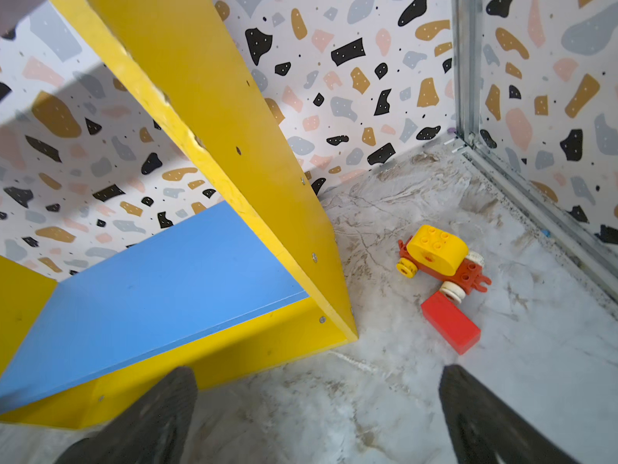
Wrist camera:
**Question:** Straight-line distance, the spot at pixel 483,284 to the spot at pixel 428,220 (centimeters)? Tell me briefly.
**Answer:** It comes to 11.9 cm.

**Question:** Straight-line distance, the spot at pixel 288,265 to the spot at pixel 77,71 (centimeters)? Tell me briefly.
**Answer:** It comes to 43.2 cm.

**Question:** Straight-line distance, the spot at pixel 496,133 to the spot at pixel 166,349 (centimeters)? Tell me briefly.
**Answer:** It comes to 58.2 cm.

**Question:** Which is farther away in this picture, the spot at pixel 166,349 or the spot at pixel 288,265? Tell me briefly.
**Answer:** The spot at pixel 166,349.

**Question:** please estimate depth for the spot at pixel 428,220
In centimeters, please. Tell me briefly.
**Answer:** 39.9 cm, roughly.

